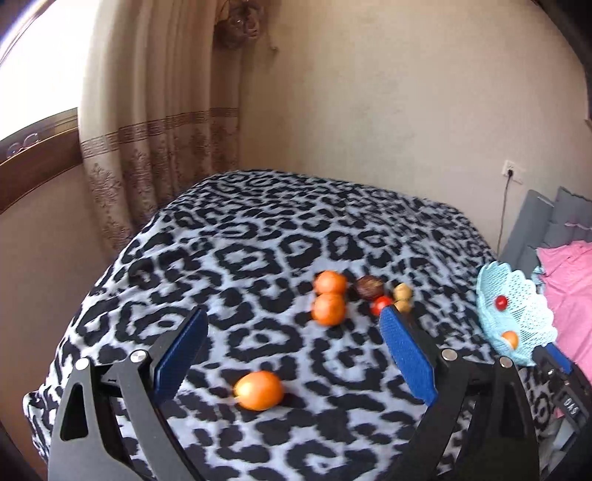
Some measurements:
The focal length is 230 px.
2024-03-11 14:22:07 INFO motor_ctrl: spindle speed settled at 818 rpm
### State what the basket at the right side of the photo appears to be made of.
It appears to be made of plastic.

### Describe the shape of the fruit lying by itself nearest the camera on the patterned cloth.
It is round, like a slightly flattened ball.

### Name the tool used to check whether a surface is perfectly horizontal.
A spirit level

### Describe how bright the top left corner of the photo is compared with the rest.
The top left corner is very bright and washed out, while the rest is more moderately lit.

### Work out how far the curtain @ x=155, y=148 is from the camera's viewpoint. Roughly is fine.
552 mm.

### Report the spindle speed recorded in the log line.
818 rpm

### Distance of the surface at x=300, y=131 from the lens? Roughly is fine.
1025 mm.

